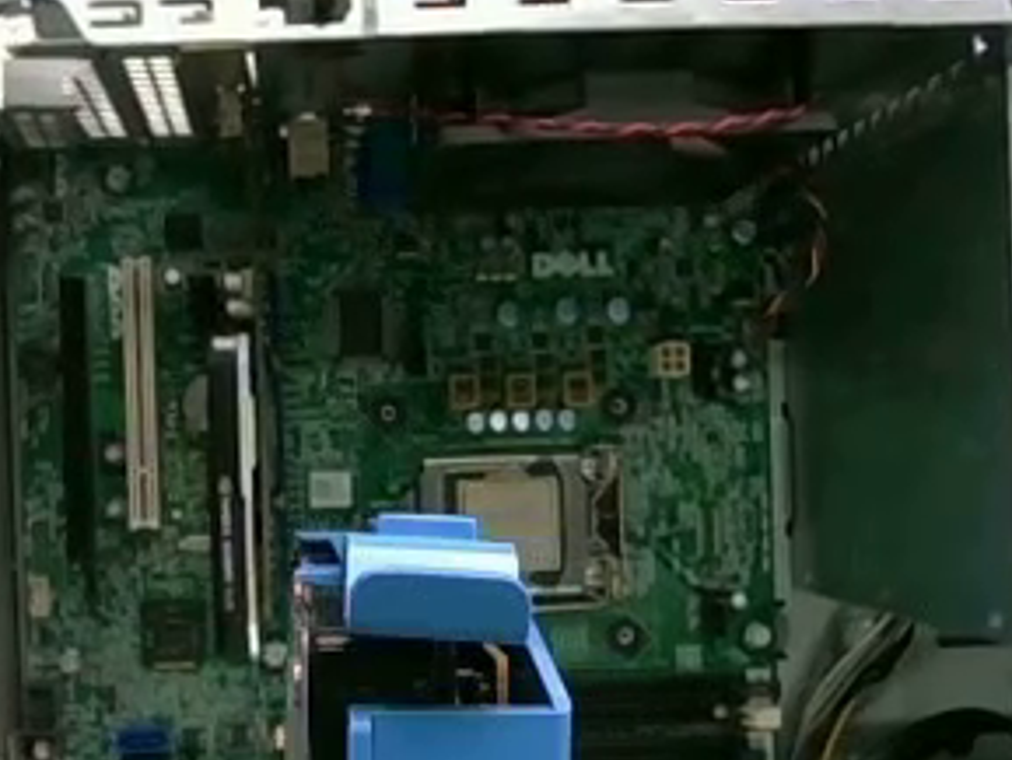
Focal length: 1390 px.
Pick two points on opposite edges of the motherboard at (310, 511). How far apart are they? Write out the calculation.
Actual size ≈ 24.3 cm
Edge pixels: (24, 519), (773, 499)
Size in the image = √((773 − 24)² + (519 − 499)²) = 749 px
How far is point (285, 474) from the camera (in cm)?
44.6
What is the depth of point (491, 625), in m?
0.127
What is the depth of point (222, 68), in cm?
35.2
